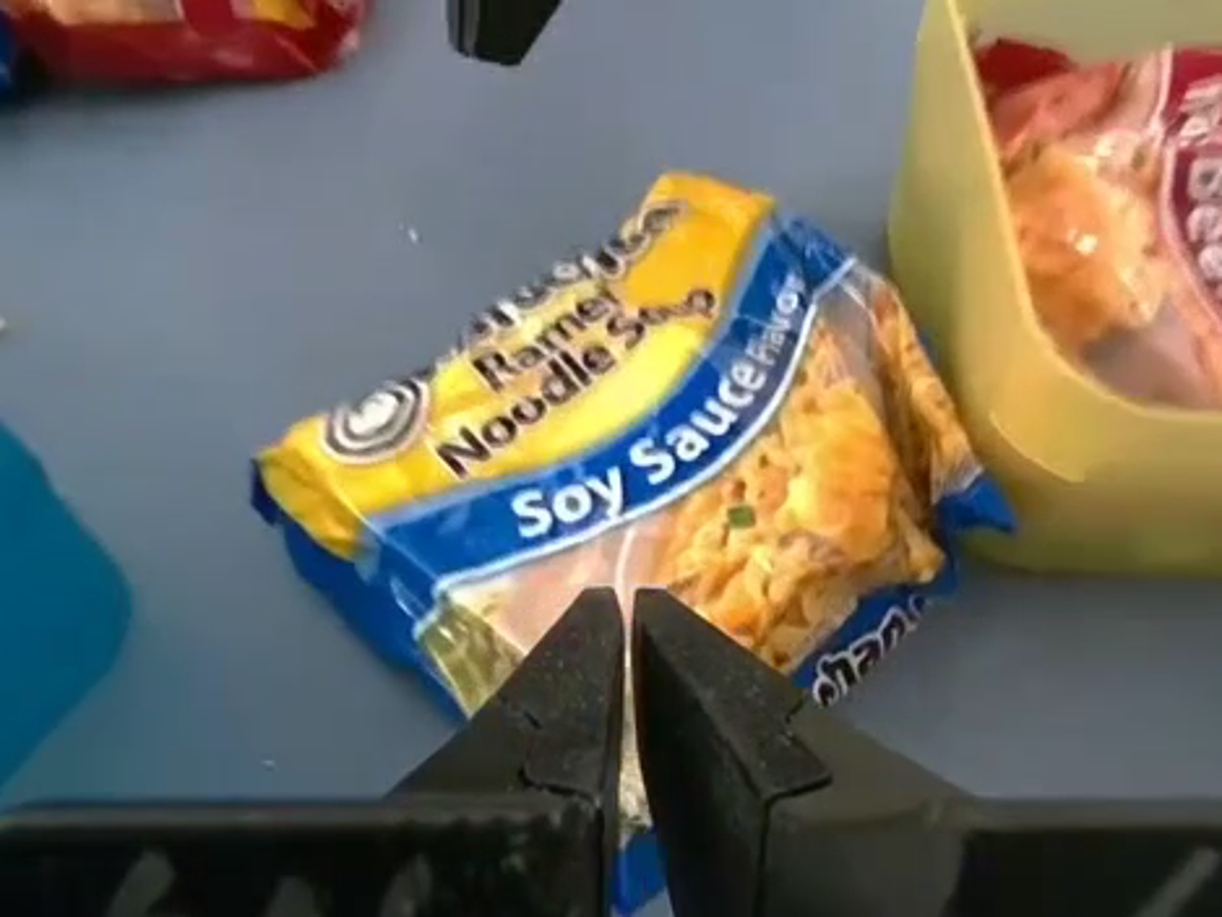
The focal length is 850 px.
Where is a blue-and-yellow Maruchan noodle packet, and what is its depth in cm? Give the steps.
Pixel: (678, 428)
Endpoints: (412, 666), (910, 328)
Apparent size = √((910 − 412)² + (666 − 328)²) = 602 px
True size ≈ 11.5 cm
Distance = focal length × true size / apparent size = 850 × 11.5 / 602 = 16.2 cm
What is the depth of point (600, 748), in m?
0.065
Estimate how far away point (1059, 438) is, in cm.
12.6
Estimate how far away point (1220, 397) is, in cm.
13.5
